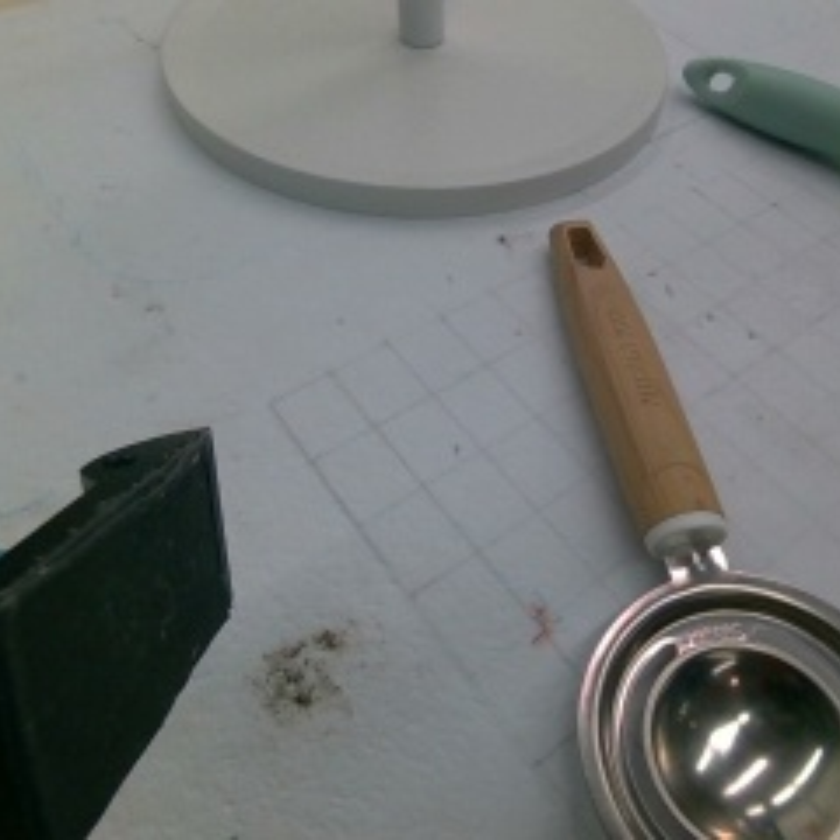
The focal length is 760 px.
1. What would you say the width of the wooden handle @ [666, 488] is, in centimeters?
2.2 cm.
